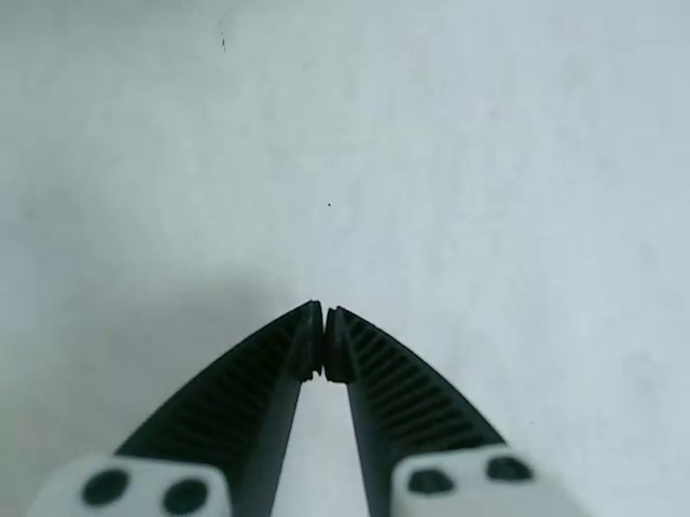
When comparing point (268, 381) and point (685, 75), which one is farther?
point (685, 75)

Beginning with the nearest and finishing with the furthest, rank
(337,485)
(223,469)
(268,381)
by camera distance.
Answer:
1. (223,469)
2. (268,381)
3. (337,485)

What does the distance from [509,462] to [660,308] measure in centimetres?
13.1

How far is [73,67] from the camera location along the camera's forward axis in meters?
0.199

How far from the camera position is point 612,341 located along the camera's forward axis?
17.2 cm

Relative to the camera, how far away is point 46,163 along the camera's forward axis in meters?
0.188

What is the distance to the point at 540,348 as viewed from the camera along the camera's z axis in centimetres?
17.1

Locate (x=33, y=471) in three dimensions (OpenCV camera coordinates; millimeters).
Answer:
(-100, 72, 160)

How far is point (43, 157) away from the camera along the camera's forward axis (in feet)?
0.620

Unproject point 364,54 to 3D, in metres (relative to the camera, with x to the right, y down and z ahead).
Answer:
(0.011, -0.081, 0.201)

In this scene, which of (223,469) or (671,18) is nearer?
(223,469)

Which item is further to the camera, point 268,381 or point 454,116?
point 454,116

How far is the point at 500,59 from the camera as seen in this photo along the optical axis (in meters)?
0.200

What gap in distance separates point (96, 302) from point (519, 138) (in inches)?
6.64

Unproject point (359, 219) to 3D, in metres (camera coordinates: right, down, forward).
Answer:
(0.008, -0.012, 0.182)

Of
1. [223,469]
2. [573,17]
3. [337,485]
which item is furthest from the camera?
[573,17]

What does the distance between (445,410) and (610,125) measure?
0.153 meters

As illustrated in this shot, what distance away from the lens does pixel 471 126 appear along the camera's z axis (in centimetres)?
19.2

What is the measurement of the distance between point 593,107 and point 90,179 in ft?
0.647

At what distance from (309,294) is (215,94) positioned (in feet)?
0.295

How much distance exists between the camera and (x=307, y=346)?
121 millimetres

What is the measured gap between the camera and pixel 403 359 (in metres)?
0.109

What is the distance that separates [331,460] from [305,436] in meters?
0.011
